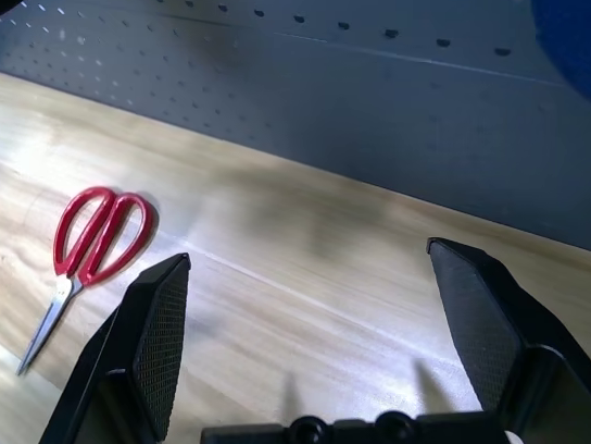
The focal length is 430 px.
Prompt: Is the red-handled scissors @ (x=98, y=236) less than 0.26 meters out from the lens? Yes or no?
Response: no

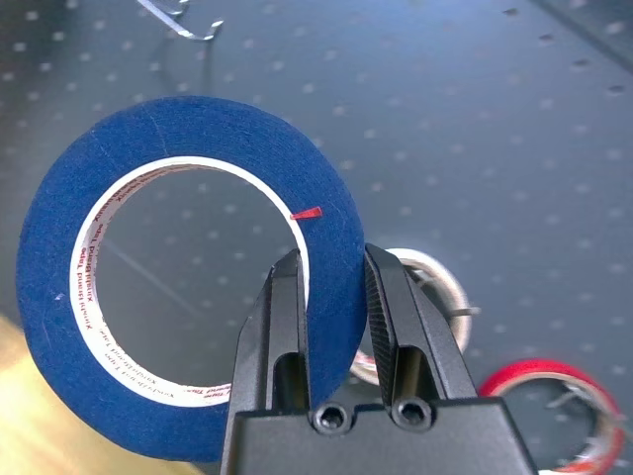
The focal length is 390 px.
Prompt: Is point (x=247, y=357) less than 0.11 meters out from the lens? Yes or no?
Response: yes

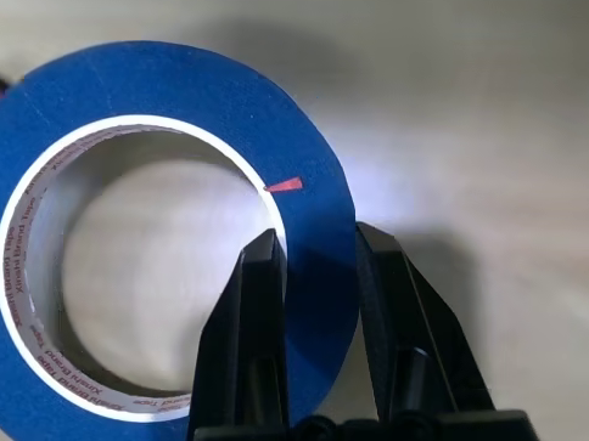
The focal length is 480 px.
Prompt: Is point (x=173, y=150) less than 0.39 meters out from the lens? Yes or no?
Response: yes

